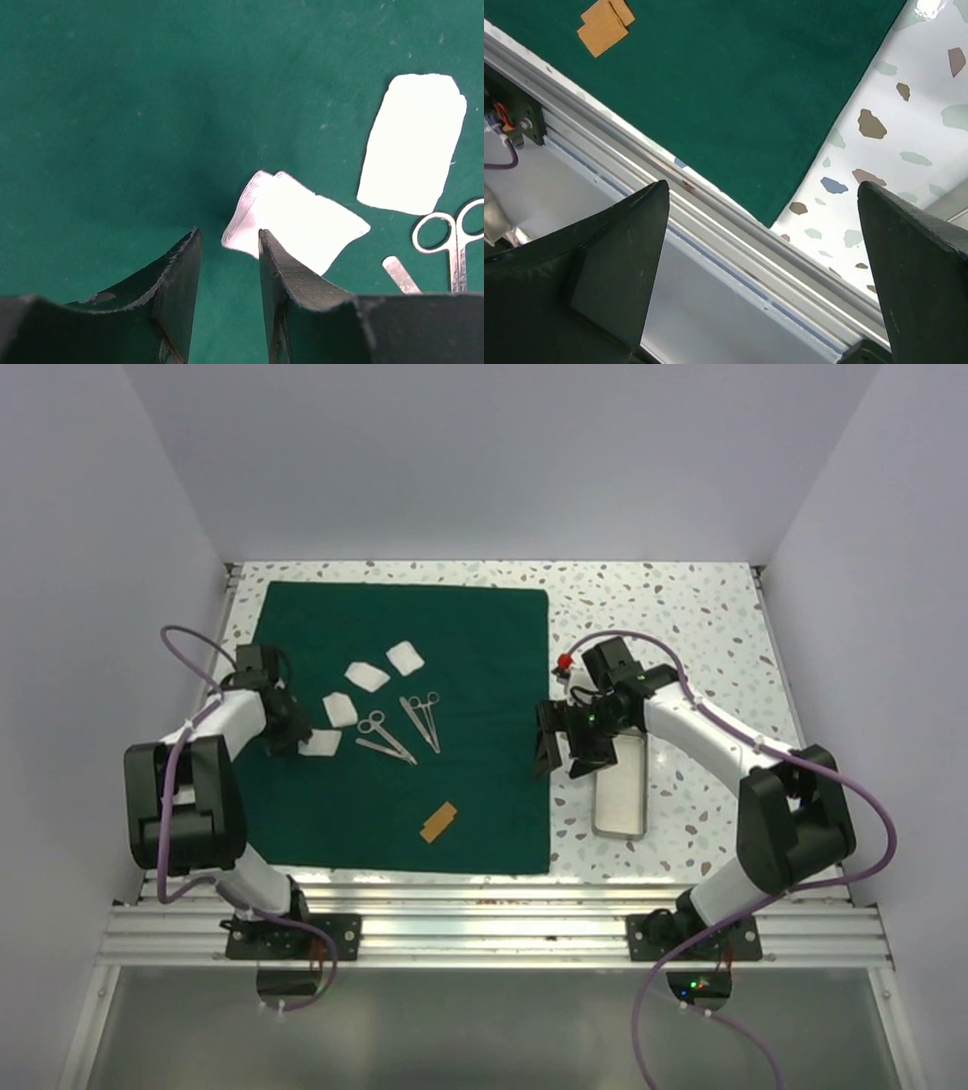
(1) How much more must the gripper move forward for its fingers to be level with the tan strip at [605, 20]? Round it. Reply in plain English.
Solution: Looks like 6 inches.
(2) How much more must the gripper move forward for its fingers to be level with the aluminium rail at [619, 153]? Round it. Reply in plain English.
Solution: Looks like 6 inches.
(3) Would you need to slide right to line up with the aluminium rail at [619, 153]? (yes/no)
Solution: No.
(4) Should the TCP slide left or right to align with the tan strip at [605, 20]? Reply in plain English.
Solution: I'm going with left.
